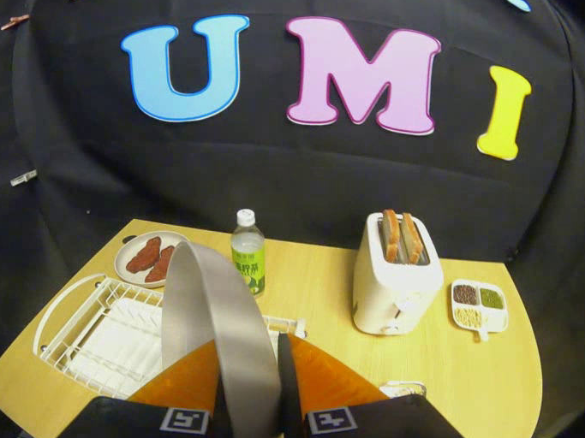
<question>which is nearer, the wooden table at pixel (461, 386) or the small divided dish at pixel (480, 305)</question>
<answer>The wooden table is closer.</answer>
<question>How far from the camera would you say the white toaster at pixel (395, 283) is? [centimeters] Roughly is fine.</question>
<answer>Its depth is about 40 centimeters.</answer>
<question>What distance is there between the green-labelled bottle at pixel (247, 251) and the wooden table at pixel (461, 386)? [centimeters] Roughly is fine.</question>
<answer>Roughly 50 centimeters in a straight line.</answer>
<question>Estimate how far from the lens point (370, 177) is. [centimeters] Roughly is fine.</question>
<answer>I'd estimate 69 centimeters.</answer>
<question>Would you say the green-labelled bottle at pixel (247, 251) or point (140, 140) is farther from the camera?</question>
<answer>Point (140, 140) is further away.</answer>
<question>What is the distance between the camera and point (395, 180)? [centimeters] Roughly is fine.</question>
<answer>Roughly 69 centimeters.</answer>
